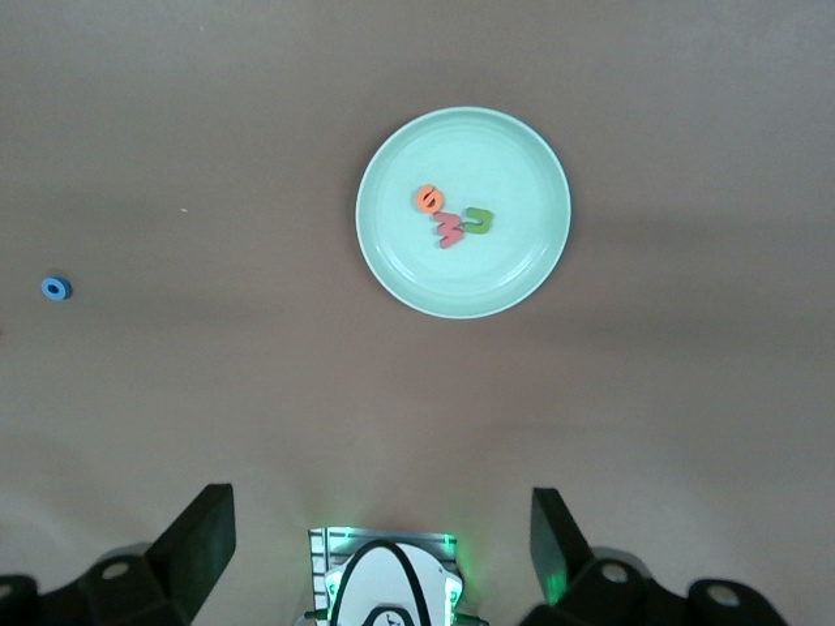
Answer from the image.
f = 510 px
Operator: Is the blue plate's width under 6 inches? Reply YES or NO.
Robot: NO
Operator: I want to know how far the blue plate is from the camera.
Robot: 18.2 inches
